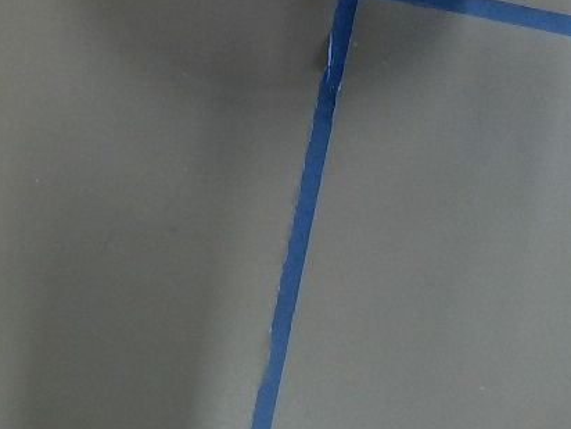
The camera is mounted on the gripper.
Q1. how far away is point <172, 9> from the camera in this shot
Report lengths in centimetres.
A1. 32.0 centimetres

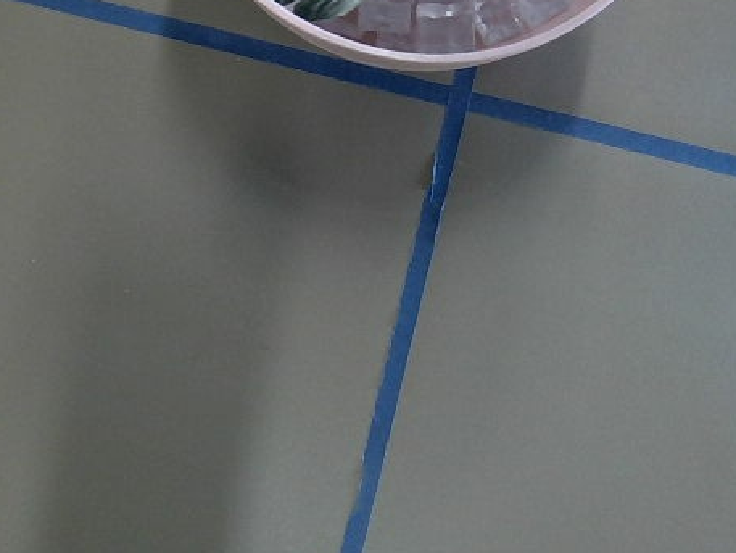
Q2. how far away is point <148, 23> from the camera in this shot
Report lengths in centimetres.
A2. 35.3 centimetres

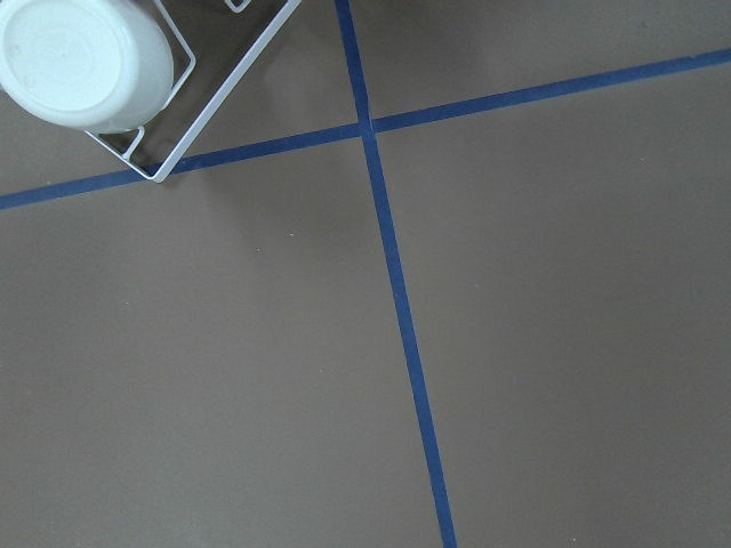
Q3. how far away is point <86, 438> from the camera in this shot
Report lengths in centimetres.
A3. 38.5 centimetres

